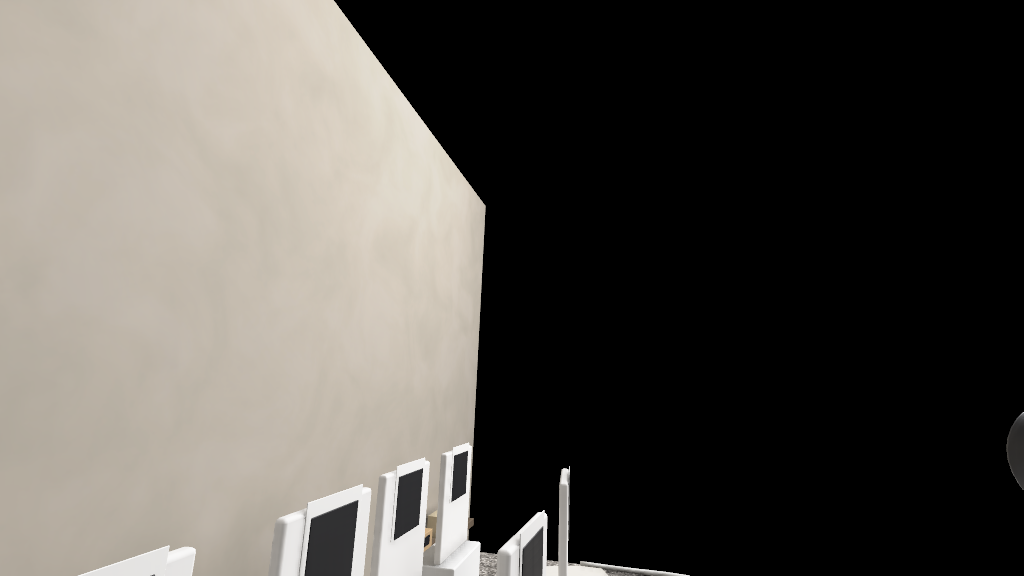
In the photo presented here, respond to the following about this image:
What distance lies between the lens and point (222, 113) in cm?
117.7

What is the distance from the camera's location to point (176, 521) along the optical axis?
3.417ft

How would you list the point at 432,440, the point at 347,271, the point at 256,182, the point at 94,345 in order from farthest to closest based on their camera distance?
the point at 432,440, the point at 347,271, the point at 256,182, the point at 94,345

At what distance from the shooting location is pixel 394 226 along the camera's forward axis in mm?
2060

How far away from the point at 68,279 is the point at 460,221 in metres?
2.154

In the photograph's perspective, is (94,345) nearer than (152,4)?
Yes

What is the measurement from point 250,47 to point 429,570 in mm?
1442

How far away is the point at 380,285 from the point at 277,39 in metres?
0.926

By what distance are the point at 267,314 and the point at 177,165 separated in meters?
0.443

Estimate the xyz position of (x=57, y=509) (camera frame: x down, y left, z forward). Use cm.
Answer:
(39.1, 80.3, 82.4)

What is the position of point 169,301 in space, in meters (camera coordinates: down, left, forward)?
(0.030, 0.758, 1.033)

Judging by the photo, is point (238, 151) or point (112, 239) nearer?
point (112, 239)

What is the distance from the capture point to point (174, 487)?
103.8cm

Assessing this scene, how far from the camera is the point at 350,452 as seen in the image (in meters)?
1.706

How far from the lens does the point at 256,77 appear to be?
4.229ft

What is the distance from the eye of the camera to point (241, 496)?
1219mm

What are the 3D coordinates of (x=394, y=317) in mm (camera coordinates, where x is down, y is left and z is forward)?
(130, 516, 2049)

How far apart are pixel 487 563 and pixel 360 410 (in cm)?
70.6

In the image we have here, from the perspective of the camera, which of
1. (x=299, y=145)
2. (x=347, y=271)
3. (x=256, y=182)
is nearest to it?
(x=256, y=182)

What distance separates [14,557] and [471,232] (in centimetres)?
254.6

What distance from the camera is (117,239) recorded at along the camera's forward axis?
3.044 feet

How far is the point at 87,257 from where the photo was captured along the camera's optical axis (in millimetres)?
875

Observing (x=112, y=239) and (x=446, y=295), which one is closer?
(x=112, y=239)
